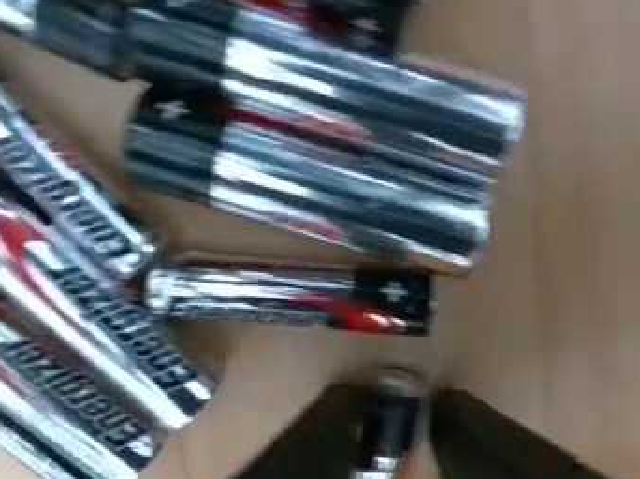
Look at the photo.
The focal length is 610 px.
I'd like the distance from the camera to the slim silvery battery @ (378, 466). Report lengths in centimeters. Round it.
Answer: 10 cm.
